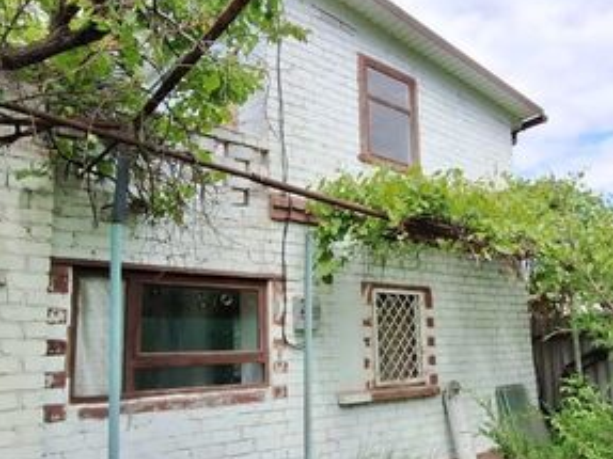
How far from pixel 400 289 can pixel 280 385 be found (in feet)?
6.17

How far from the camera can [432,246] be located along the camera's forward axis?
19.8 ft

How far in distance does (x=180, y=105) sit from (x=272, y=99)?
2.25 metres

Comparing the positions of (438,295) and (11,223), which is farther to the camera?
(438,295)

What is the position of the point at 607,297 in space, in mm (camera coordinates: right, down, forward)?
(1515, 344, 3075)

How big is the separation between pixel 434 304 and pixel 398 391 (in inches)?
45.2

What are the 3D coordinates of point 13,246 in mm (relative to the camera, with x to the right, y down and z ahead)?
(-1750, 104, 3881)

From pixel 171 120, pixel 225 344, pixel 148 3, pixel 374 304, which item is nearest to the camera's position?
pixel 148 3

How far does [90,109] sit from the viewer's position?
328 cm

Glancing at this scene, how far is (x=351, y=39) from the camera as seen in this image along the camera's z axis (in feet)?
22.5

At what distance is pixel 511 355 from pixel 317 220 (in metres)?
3.55

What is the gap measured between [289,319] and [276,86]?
2.19 metres

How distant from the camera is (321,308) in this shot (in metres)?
5.66

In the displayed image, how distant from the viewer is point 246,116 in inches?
229

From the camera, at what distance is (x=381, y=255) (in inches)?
242

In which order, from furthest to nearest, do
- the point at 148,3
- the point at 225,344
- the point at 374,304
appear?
the point at 374,304, the point at 225,344, the point at 148,3

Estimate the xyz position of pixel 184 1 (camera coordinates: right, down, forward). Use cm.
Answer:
(-57, -108, 302)

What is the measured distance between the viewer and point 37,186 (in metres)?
4.04

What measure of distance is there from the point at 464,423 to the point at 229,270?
332 centimetres

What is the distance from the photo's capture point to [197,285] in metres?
4.89

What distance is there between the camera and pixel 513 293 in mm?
7967

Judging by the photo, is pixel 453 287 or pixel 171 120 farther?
pixel 453 287
